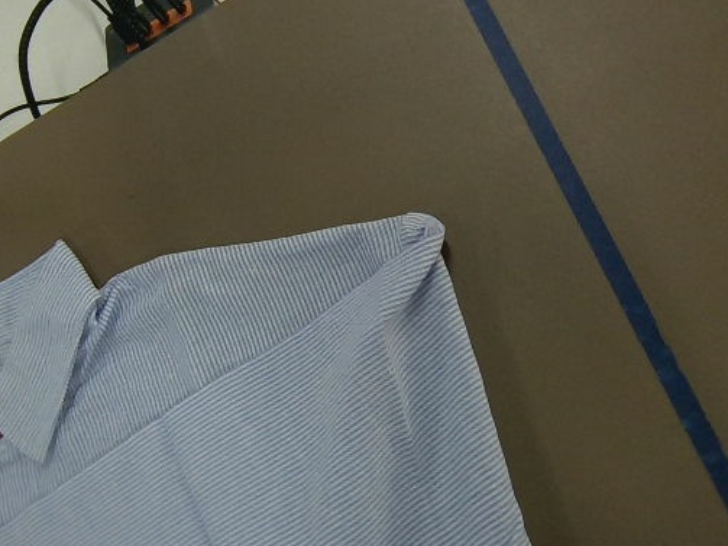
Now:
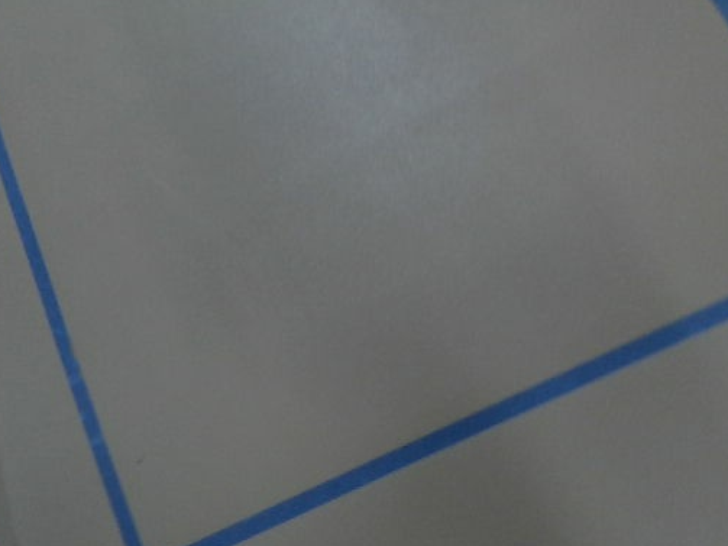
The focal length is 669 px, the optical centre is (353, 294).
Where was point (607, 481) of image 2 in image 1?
out of view
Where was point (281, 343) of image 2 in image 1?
out of view
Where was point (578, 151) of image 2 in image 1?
out of view
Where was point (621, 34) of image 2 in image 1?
out of view
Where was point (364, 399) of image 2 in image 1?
out of view
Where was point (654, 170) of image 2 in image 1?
out of view
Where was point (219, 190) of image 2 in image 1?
out of view
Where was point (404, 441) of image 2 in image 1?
out of view
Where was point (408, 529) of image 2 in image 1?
out of view
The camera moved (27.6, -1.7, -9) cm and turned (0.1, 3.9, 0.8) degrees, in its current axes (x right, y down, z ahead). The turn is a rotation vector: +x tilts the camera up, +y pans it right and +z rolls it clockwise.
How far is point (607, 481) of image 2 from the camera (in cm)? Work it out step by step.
Match in image 1: out of view, so can't triangulate
Estimated depth ≈ 31.7 cm
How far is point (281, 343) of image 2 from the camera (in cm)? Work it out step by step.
Match in image 1: out of view, so can't triangulate
Estimated depth ≈ 36.3 cm
